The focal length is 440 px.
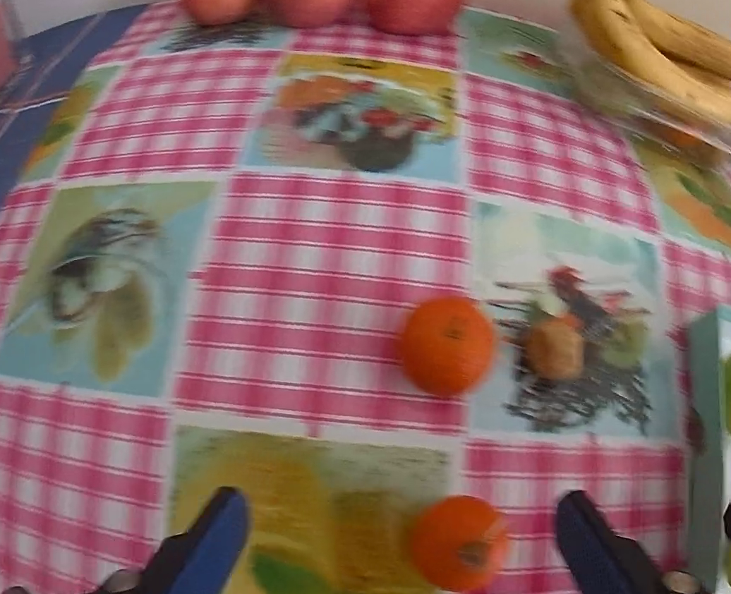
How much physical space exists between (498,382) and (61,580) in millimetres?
216

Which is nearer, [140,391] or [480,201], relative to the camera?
[140,391]

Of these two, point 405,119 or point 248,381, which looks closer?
point 248,381

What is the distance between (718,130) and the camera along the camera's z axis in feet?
0.725

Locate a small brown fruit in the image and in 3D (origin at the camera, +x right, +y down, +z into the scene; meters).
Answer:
[554, 349], at (0.077, 0.020, 0.164)

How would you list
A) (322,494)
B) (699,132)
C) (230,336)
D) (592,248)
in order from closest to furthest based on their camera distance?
(322,494) → (230,336) → (592,248) → (699,132)

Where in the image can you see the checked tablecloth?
(319,255)

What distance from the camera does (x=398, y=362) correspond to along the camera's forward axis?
176 millimetres

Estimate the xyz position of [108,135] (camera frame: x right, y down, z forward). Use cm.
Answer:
(-16.2, -10.9, 22.7)

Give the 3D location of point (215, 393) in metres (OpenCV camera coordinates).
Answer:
(-0.062, 0.037, 0.166)

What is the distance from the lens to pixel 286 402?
0.166m

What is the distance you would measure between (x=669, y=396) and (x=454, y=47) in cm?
28.2

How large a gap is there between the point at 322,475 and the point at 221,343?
69 mm

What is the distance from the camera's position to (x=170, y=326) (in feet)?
0.584

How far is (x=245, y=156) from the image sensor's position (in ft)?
0.716

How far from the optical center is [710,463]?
0.474ft

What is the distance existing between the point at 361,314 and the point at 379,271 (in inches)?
0.91

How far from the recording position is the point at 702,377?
168 mm

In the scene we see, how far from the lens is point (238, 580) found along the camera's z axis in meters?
0.134
